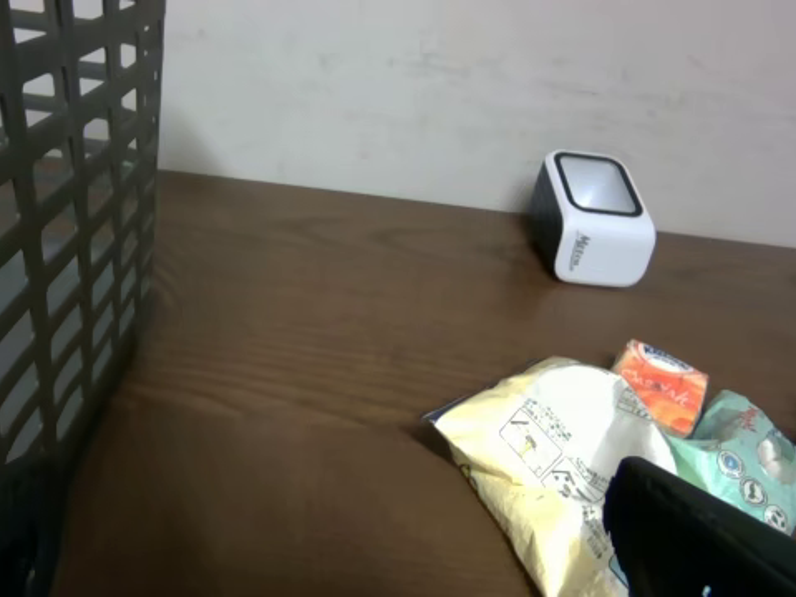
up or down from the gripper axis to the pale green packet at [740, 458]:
down
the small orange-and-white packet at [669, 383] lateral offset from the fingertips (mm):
205 right
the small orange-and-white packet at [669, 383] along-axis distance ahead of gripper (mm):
209
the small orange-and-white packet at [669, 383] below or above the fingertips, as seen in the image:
above
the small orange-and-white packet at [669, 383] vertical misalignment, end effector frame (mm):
123 down
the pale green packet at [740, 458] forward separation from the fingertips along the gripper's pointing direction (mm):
141
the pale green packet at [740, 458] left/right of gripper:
right
